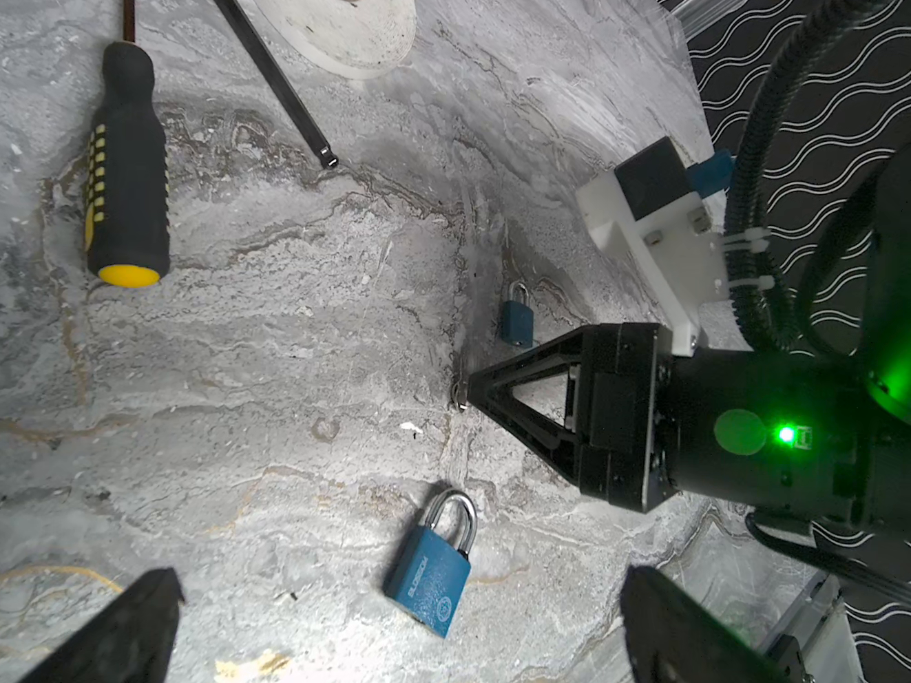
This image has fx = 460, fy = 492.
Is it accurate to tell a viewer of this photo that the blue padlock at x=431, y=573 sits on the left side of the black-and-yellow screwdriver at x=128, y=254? no
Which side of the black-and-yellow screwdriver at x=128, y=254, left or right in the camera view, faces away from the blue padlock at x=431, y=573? left
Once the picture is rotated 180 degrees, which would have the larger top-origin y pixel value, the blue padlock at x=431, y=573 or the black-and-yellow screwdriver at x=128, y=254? the black-and-yellow screwdriver
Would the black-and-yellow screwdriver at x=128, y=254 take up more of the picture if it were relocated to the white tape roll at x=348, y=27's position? no
